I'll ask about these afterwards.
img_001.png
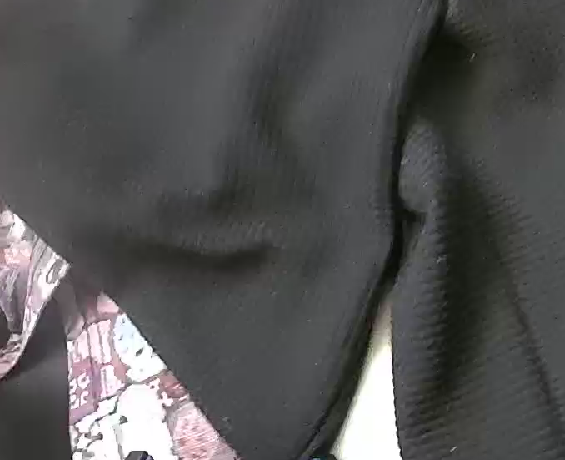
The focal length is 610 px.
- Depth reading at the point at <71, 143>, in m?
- 0.187m
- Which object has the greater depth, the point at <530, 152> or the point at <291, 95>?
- The point at <291, 95>
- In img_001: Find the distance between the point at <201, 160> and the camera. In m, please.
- 0.174m
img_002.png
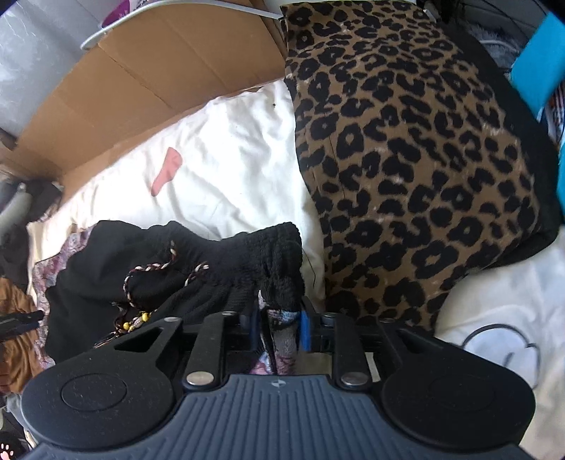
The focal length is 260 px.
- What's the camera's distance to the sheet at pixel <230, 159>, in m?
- 0.310m
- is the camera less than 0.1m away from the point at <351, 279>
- No
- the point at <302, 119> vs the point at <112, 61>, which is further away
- The point at <112, 61>
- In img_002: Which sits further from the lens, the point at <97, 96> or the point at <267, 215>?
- The point at <97, 96>
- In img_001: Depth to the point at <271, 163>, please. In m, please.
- 0.171m
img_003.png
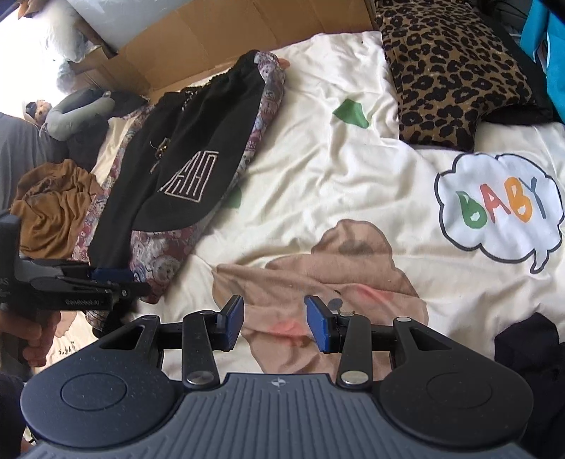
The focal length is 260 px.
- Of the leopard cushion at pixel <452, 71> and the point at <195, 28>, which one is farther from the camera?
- The point at <195, 28>
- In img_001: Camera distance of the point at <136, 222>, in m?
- 0.175m
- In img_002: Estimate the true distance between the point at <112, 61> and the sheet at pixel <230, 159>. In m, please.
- 0.279m
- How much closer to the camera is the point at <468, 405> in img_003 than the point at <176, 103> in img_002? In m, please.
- 0.360m
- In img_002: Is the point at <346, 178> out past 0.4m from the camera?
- No
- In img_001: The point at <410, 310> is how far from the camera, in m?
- 0.144m
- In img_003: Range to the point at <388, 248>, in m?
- 0.236m
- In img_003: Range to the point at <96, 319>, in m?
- 0.325m
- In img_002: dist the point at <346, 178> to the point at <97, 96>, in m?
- 0.486m
